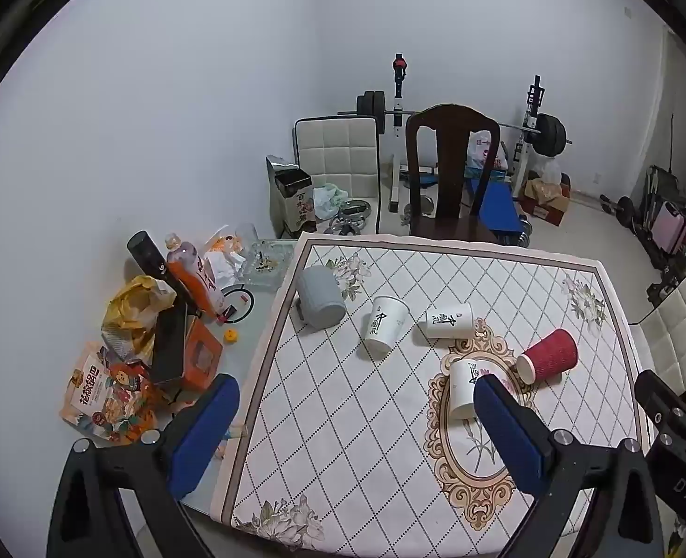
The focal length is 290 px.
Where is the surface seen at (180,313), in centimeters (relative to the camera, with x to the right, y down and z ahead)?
(-31.1, 6.3, 48.3)

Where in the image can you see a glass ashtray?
[266, 263]

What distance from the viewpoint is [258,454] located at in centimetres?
41.9

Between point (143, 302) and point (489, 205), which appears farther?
point (489, 205)

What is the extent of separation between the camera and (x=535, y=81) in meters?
1.278

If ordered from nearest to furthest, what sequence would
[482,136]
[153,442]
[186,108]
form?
[153,442]
[186,108]
[482,136]

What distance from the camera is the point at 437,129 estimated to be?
3.401 ft

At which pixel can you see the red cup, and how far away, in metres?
(549,356), 0.403 metres

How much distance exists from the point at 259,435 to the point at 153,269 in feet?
1.240

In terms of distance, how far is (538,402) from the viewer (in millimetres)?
412

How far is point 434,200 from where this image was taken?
6.660 feet

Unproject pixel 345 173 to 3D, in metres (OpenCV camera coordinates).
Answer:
(0.008, -0.525, 1.361)

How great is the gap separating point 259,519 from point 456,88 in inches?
98.44

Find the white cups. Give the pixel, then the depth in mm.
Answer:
(385,324), 506 mm

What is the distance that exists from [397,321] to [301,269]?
288mm

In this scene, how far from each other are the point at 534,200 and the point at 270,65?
78.82 inches

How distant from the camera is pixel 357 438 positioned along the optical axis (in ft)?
1.399

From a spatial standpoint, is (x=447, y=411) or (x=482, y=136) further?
(x=482, y=136)

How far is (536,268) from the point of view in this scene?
626mm

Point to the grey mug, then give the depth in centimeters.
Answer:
(320, 297), 53.7 centimeters

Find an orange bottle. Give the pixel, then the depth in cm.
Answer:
(195, 276), 53.3 cm

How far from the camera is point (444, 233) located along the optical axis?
49.31 inches
